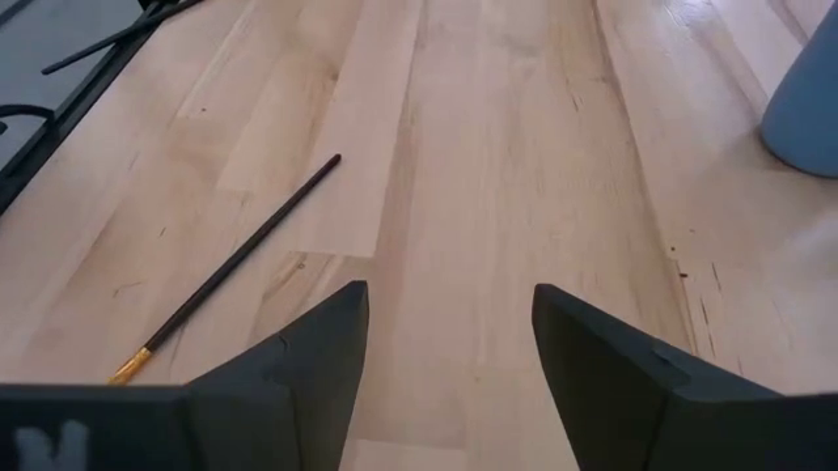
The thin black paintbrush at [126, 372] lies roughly 5.7 inches from the fingertips.
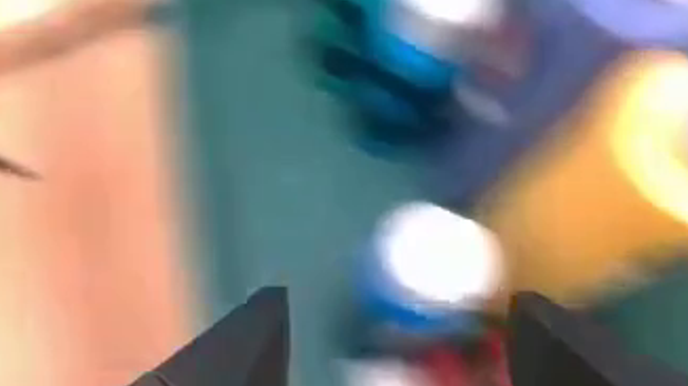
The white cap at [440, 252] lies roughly 3.4 inches from the fingertips.
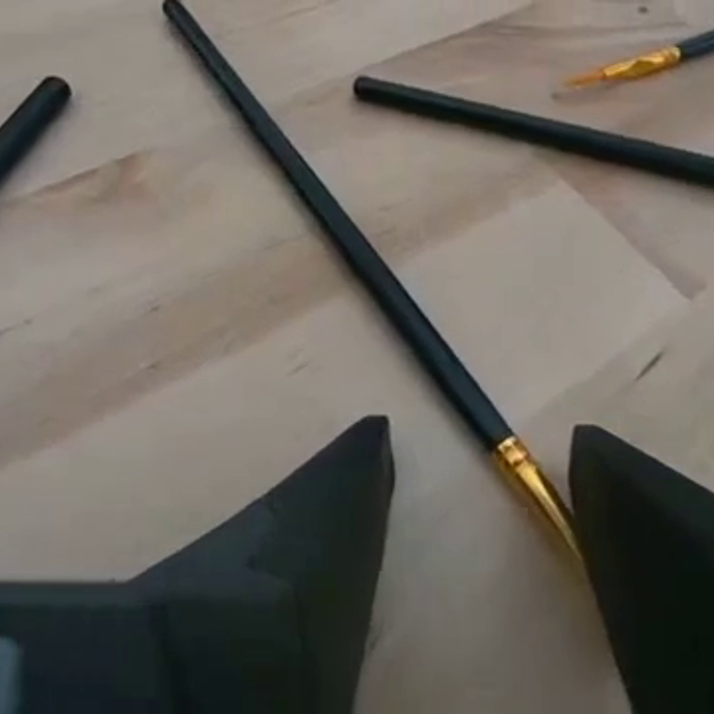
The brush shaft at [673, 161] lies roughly 3.4 inches from the fingertips.
